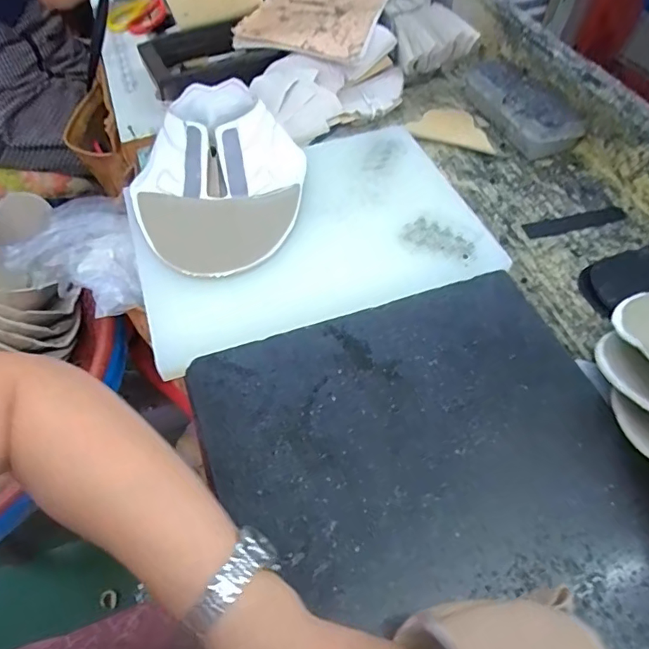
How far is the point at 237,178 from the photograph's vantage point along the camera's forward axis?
533mm

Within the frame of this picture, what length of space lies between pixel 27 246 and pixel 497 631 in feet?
2.046

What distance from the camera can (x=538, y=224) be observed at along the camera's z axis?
0.549 meters

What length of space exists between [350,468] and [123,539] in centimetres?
15.9

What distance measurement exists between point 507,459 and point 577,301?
21.2cm

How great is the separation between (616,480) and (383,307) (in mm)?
220

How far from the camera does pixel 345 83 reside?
0.682 meters

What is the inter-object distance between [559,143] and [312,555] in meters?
0.558

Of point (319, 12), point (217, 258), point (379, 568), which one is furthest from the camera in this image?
point (319, 12)

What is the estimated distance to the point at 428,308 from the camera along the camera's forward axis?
1.431ft

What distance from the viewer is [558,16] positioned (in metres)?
2.227

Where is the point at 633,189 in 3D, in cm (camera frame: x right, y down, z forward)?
(36.3, -15.9, 56.8)

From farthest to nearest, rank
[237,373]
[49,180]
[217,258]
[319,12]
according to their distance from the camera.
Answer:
[49,180] → [319,12] → [217,258] → [237,373]

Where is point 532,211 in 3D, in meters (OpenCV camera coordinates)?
(0.241, -0.131, 0.561)

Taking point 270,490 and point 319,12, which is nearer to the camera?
point 270,490

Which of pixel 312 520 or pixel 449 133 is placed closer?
pixel 312 520

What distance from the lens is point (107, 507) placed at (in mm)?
249

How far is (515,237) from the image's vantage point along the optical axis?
537 millimetres

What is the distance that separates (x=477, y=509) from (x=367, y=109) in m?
0.549

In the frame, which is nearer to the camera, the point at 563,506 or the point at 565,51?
the point at 563,506

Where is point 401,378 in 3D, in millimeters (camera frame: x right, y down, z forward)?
(63, 44, 394)

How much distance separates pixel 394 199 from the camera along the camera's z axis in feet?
1.758

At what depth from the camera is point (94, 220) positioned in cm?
61.6
